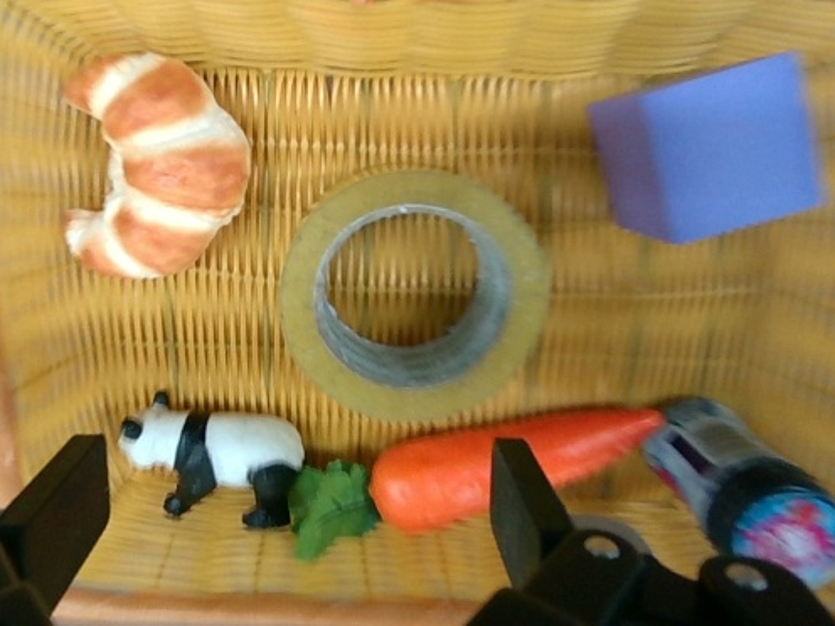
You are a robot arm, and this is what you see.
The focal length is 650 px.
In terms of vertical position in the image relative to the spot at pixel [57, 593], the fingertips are further up.
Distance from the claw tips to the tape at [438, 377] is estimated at 13.9cm.
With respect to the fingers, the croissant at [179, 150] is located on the left.
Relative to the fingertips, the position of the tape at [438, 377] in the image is higher.
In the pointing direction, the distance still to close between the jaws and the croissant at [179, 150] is 11.3cm.
